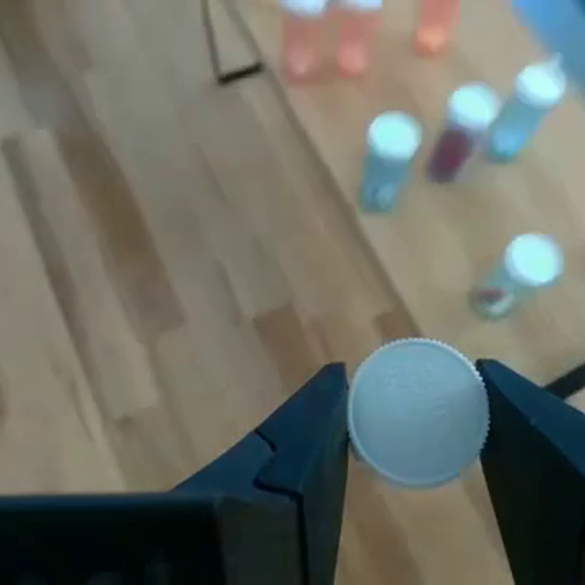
(1) Which side of the white cap at <535, 252> is the pink bottle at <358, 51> on in the image, left or right?
Solution: left
(2) Is the white cap at <535, 252> too wide for a 10 mm grip? Return a boolean.
Solution: true
(3) In the image, is the pink bottle down or up with respect to the white cap at <535, 252>?
Solution: up
